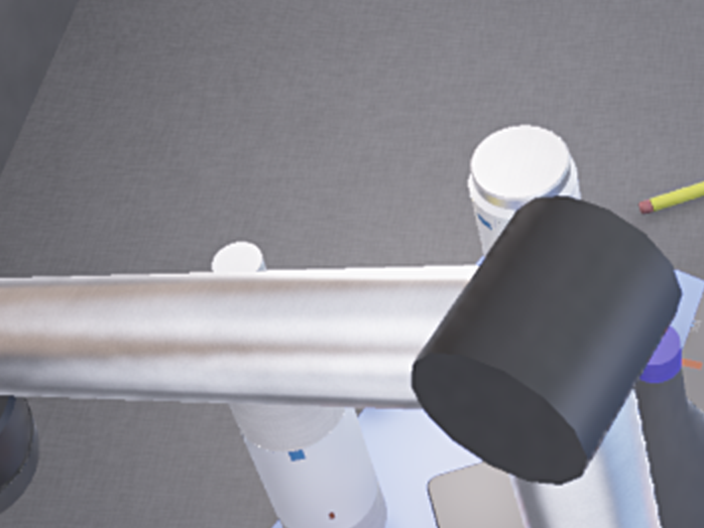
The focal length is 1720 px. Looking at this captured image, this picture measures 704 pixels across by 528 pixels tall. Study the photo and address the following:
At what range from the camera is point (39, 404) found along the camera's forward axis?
4.595 feet

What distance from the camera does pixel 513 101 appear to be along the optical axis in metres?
1.511

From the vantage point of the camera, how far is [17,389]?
2.191 feet

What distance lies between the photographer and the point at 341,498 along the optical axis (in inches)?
47.04

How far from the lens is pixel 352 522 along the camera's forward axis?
1.220 meters

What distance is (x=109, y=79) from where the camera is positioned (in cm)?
162.9

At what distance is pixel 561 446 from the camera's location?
19.54 inches

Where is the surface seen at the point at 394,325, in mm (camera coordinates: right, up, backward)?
(13, -19, -533)

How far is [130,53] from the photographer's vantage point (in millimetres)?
1647

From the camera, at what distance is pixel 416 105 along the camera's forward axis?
153.0 cm

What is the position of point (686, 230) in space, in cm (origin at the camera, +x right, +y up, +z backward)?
(27.1, 2.7, -138.2)
